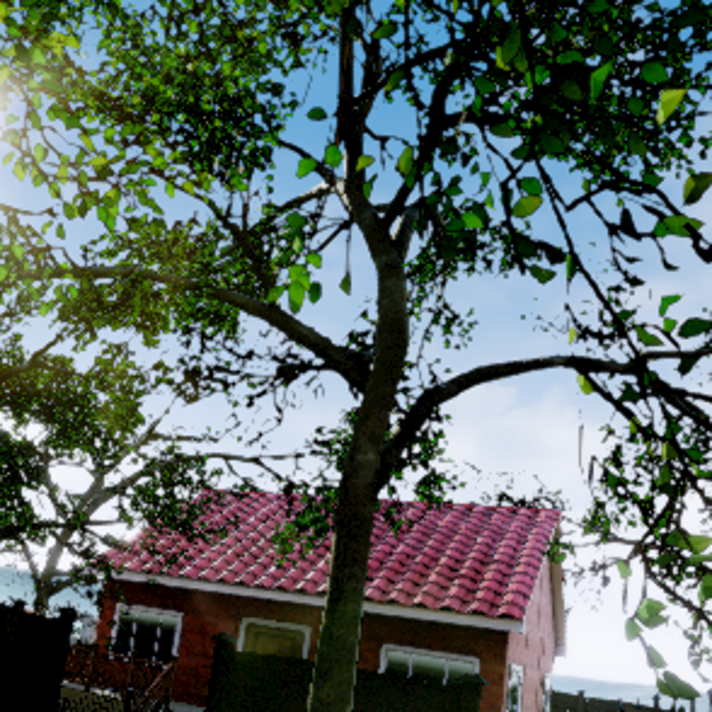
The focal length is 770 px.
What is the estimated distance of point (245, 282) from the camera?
1351 cm

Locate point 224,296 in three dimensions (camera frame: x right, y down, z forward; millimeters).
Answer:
(-2051, -839, 11793)

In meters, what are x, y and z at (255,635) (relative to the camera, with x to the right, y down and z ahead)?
(-2.34, 6.54, 17.21)

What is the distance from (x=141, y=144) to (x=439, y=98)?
608 cm

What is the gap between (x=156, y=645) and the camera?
17764 mm

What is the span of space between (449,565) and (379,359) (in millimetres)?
8957

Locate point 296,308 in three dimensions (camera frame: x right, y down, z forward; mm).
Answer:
(-377, -247, 4615)

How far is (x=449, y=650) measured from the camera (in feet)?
52.2

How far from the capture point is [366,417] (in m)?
9.72

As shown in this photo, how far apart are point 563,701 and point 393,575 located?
17334mm

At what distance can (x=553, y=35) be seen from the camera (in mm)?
4029

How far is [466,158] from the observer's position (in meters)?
4.48

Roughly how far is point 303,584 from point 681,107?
10.9m

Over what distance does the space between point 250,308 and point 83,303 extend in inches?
134

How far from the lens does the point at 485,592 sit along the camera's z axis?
1620cm

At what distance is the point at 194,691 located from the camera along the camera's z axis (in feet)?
55.9

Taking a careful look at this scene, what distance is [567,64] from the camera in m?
4.05

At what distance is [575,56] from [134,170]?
3.25 meters
